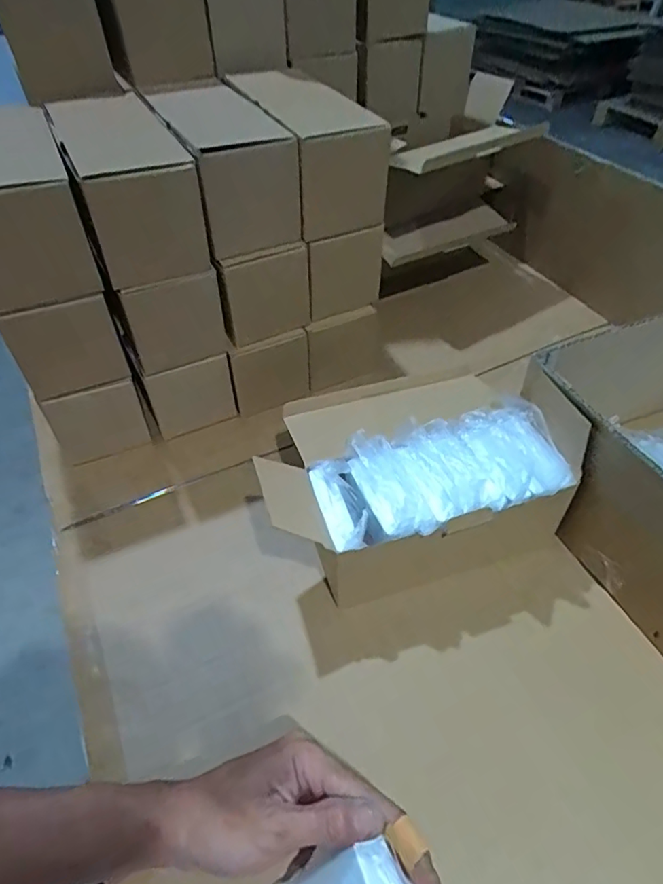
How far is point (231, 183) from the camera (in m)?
0.483
